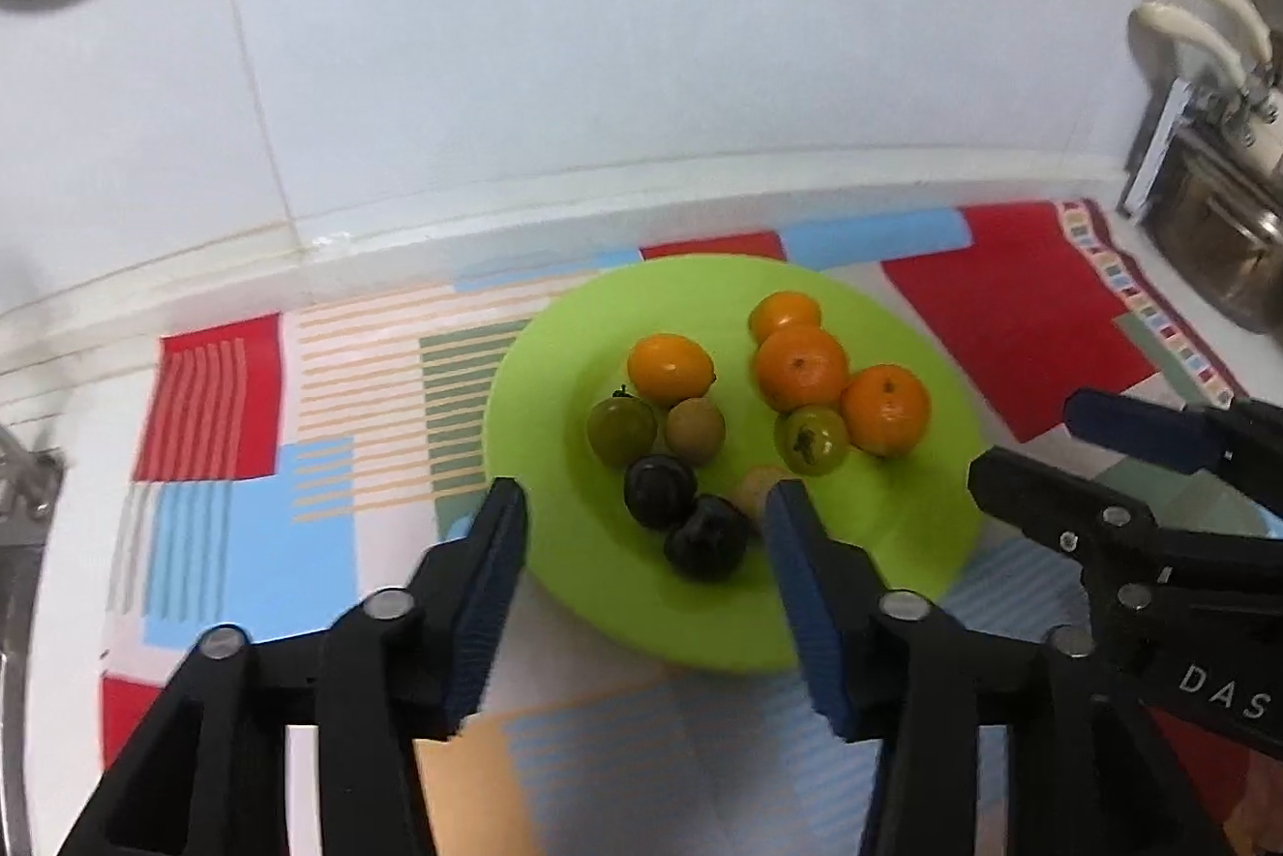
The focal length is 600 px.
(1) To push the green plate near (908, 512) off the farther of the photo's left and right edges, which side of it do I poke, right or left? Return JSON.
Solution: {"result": "right"}
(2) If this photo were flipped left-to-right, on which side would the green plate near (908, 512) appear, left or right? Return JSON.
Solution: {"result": "left"}
